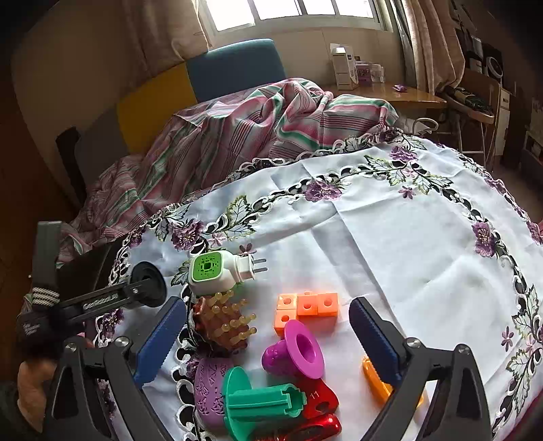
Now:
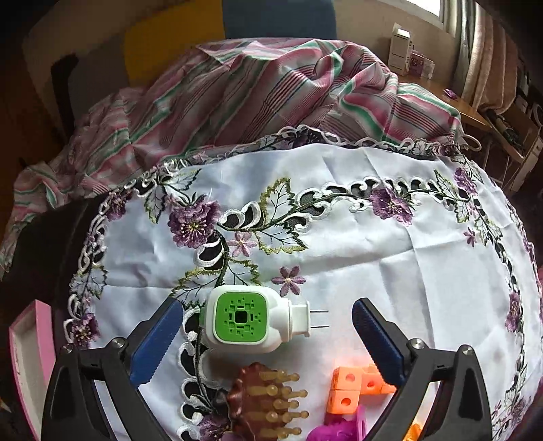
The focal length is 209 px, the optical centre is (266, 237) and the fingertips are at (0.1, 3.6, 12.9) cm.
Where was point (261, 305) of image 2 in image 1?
[218, 257]
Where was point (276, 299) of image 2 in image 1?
[228, 254]
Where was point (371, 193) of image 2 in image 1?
[305, 188]
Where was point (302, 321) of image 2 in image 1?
[245, 265]
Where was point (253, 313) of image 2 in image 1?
[214, 262]
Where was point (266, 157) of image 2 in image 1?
[232, 186]
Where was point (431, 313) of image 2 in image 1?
[364, 253]
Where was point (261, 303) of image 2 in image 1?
[218, 257]
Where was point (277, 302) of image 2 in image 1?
[228, 256]
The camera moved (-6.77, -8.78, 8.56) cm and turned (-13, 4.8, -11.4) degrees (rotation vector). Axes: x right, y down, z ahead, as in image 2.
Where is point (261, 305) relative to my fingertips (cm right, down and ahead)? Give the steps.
Same point in image 1: (218, 257)
Lens distortion: small
Corrected for the turn = (218, 257) rotated by (13, -4.8, 11.4) degrees = (200, 197)
Disparity in y = 197 - 305 = -108 px
Pixels from centre = 197 - 237 = -40 px
Depth = (focal length × move down - pixels from centre × move ahead) / disparity = (209 × (-8.78) - (-40) × 8.56) / (-108) = (-1835.02 - (-342.4)) / (-108) = -1492.62 / (-108) = 13.8 cm
Right of the camera ≈ -0.4 cm
Down from the camera ≈ 4.7 cm
Offset = (right, down, depth) - fingertips = (-0.4, 4.7, 13.8) - (0.1, 3.6, 12.9) = (-0.5, 1.1, 0.9) cm
Between the fingers? maybe
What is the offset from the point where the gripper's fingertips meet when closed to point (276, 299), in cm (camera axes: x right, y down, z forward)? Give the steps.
Same point in image 1: (228, 254)
Lens distortion: small
Corrected for the turn = (228, 254) rotated by (13, -4.8, 11.4) degrees = (211, 197)
Disparity in y = 197 - 299 = -102 px
Pixels from centre = 197 - 237 = -40 px
Depth = (focal length × move down - pixels from centre × move ahead) / disparity = (209 × (-8.78) - (-40) × 8.56) / (-102) = (-1835.02 - (-342.4)) / (-102) = -1492.62 / (-102) = 14.6 cm
Right of the camera ≈ 0.7 cm
Down from the camera ≈ 4.6 cm
Offset = (right, down, depth) - fingertips = (0.7, 4.6, 14.6) - (0.1, 3.6, 12.9) = (0.6, 1.0, 1.7) cm
Between the fingers? maybe
